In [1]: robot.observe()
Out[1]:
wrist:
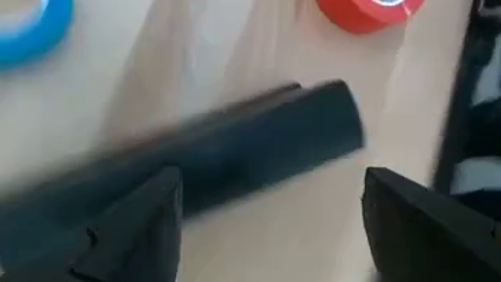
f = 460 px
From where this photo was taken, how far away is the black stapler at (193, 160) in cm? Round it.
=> 17
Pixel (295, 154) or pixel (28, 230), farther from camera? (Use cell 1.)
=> pixel (295, 154)
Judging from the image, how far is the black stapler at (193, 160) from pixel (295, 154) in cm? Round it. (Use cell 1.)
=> 4
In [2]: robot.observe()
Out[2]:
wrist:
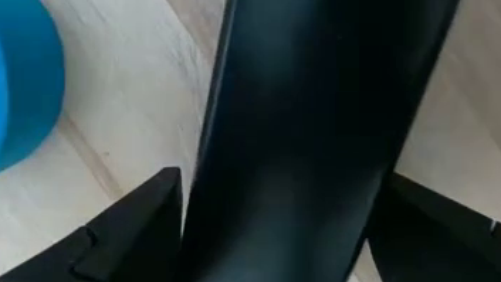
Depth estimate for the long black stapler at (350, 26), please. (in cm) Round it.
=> 7
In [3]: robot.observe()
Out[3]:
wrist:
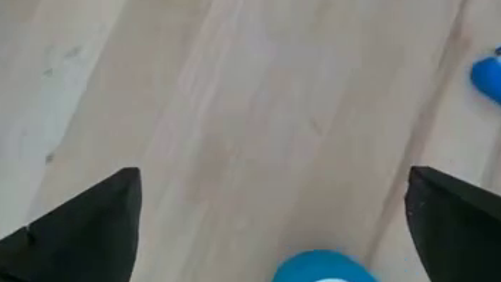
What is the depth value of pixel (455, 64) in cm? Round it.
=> 28
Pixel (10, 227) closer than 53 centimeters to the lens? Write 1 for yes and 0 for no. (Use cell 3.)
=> 1
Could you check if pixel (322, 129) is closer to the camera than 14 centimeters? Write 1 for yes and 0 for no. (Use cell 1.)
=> 0
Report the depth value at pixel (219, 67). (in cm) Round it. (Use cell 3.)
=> 27
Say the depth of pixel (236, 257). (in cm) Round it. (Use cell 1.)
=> 22
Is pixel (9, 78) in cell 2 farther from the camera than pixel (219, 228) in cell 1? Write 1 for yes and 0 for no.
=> 0
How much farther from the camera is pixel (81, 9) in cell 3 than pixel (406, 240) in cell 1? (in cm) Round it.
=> 17
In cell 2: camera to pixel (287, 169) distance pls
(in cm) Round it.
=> 8
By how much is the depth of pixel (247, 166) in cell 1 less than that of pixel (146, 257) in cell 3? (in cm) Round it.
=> 8
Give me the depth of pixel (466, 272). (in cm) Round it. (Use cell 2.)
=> 7
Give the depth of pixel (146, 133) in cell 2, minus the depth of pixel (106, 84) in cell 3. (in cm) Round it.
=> -14
